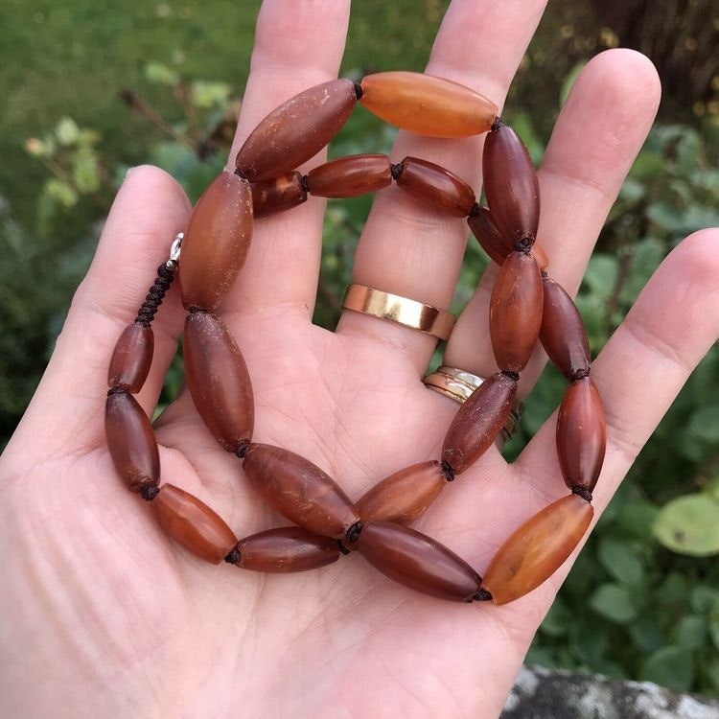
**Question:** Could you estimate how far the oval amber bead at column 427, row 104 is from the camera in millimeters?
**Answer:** 212 mm

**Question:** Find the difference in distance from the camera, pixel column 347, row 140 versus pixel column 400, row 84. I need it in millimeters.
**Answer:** 35 mm

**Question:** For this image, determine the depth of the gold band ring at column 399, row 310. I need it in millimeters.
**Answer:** 216 mm

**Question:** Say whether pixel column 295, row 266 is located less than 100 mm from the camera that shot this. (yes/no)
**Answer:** no

